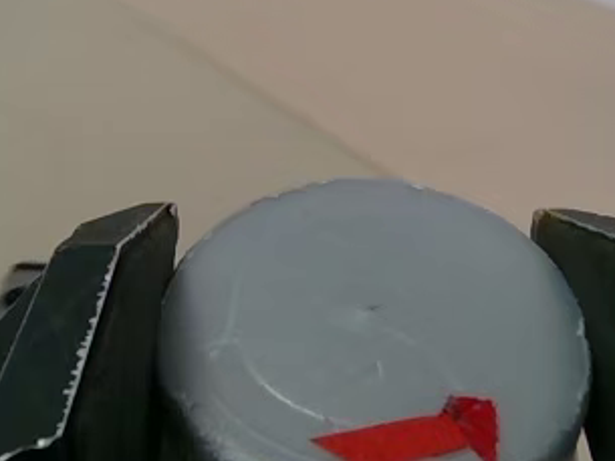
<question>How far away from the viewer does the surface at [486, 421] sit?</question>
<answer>Estimated at 74 millimeters.</answer>
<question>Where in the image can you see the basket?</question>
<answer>I can't see the basket here.</answer>
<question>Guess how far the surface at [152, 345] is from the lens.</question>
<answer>It's about 83 millimeters away.</answer>
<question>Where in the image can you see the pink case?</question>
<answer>There isn't a pink case in this view.</answer>
